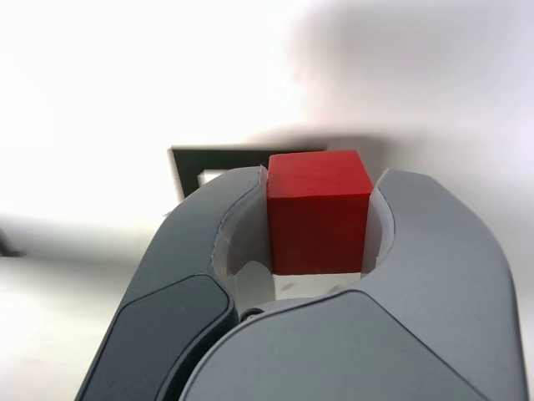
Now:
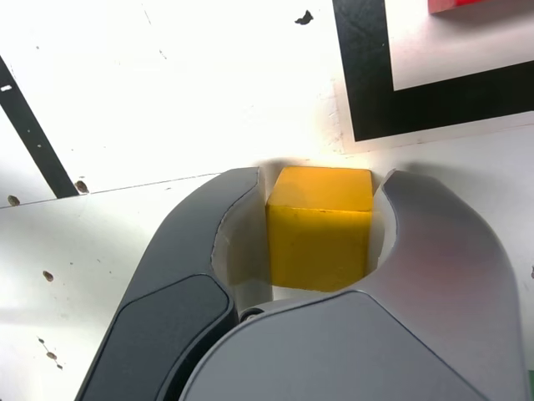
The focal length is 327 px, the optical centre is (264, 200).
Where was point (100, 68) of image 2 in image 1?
[41, 203]
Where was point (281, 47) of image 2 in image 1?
[157, 221]
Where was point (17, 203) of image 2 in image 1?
out of view
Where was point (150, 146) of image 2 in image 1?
[75, 244]
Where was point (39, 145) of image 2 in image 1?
out of view
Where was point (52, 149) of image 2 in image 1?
out of view
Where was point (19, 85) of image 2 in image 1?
out of view
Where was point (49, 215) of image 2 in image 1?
out of view
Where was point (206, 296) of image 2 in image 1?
on the gripper
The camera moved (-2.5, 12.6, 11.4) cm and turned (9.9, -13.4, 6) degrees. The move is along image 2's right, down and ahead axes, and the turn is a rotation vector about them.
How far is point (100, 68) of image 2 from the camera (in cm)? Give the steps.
Same point in image 1: (41, 203)
Lens distortion: small
Corrected for the turn = (41, 203) rotated by (-9.9, 13.4, -6) degrees = (140, 274)
Disparity in y = 274 − 68 = 206 px
Pixels from centre = 274 − 200 = 74 px
Depth = (focal length × move down − pixels from centre × move ahead) / disparity = (327 × 12.6 − 74 × 11.4) / 206 = (4120.2 − 843.6) / 206 = 3276.6 / 206 = 15.9 cm
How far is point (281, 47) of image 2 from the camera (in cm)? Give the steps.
Same point in image 1: (157, 221)
Lens distortion: small
Corrected for the turn = (157, 221) rotated by (-9.9, 13.4, -6) degrees = (241, 284)
Disparity in y = 284 − 47 = 237 px
Pixels from centre = 284 − 200 = 84 px
Depth = (focal length × move down − pixels from centre × move ahead) / disparity = (327 × 12.6 − 84 × 11.4) / 237 = (4120.2 − 957.6) / 237 = 3162.6 / 237 = 13.3 cm
